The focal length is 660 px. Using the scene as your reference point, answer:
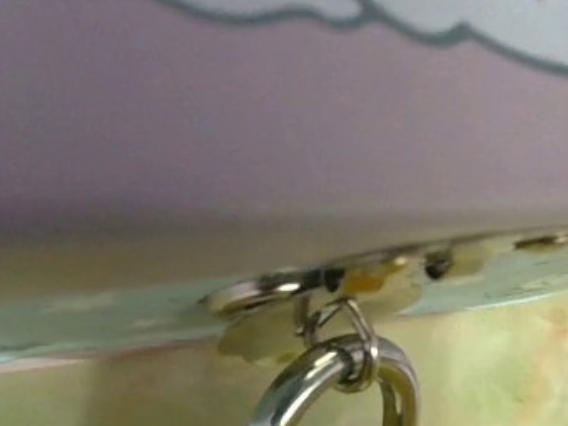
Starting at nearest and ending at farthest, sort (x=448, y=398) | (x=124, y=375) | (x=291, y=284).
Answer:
(x=291, y=284) < (x=124, y=375) < (x=448, y=398)

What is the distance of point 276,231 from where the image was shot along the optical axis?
0.04 m

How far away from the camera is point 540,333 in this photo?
13.6cm

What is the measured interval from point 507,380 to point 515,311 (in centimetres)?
1.5

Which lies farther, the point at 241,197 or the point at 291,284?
the point at 291,284

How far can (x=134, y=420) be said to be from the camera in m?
0.09

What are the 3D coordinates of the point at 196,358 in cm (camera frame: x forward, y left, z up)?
(10.1, 1.4, -2.3)

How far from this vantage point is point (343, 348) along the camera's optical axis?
0.238 feet

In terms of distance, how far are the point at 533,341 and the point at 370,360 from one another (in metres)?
0.07

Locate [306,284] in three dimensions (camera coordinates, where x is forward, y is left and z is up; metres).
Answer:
(0.065, -0.002, -0.007)

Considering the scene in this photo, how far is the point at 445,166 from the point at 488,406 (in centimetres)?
9.0

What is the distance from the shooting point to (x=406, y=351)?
0.12 meters

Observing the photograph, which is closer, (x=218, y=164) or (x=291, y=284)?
(x=218, y=164)

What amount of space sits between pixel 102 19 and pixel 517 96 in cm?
3.2

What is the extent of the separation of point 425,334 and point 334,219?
84mm

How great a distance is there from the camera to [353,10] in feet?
0.15

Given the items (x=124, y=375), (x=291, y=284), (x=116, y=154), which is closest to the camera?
(x=116, y=154)

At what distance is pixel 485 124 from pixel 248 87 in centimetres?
2.0

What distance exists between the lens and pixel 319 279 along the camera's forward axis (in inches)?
2.51

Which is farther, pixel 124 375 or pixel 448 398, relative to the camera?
pixel 448 398

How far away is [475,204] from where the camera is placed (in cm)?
4.9

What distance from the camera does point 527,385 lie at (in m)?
0.13

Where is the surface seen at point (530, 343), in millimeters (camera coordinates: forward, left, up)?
(134, -52, -27)
